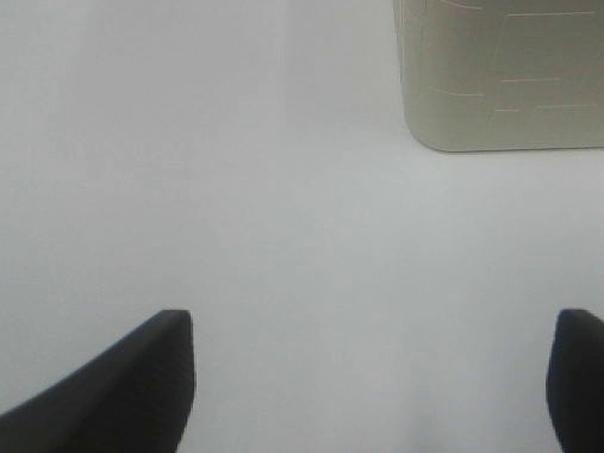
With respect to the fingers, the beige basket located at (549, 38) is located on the right.
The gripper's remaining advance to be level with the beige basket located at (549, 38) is 22.6 centimetres.
